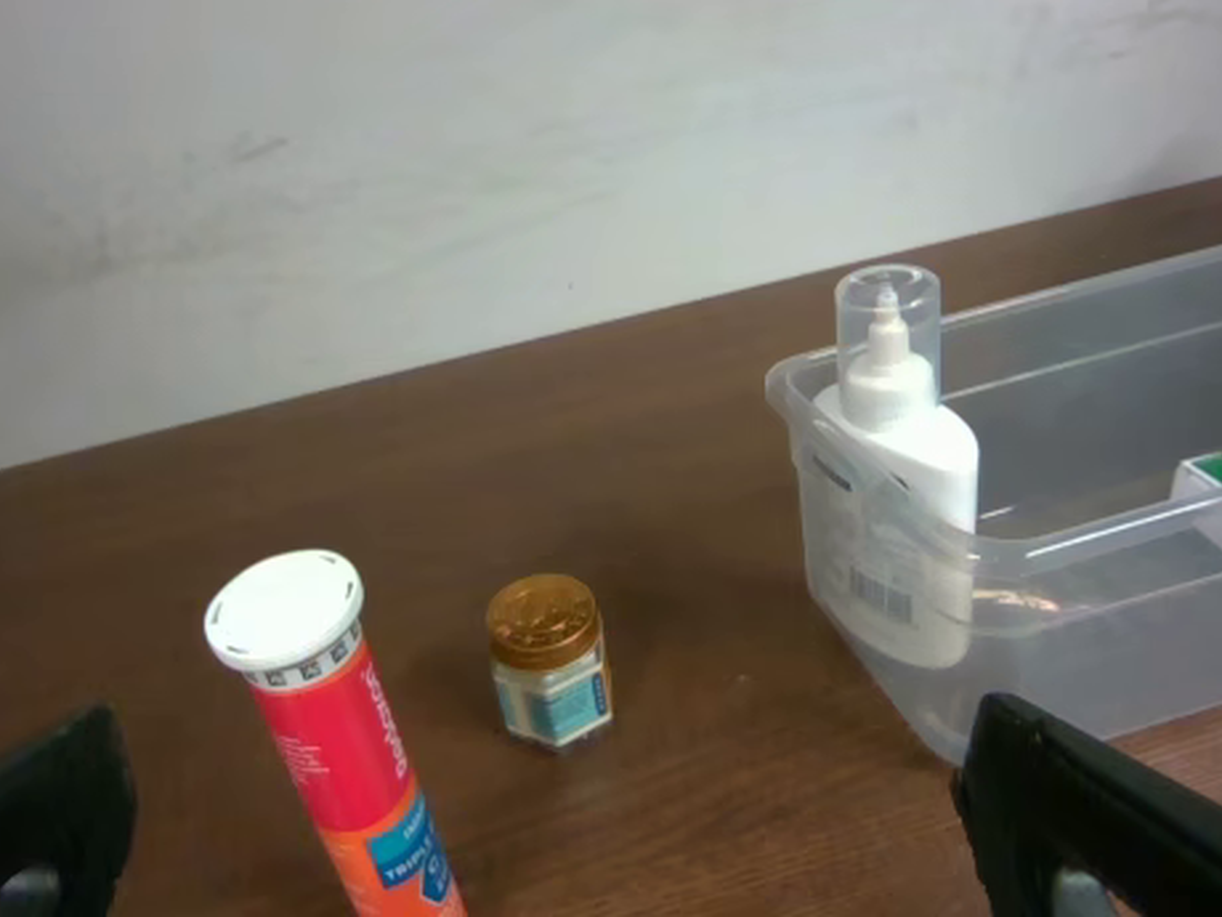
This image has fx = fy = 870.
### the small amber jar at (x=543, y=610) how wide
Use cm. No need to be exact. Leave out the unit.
4

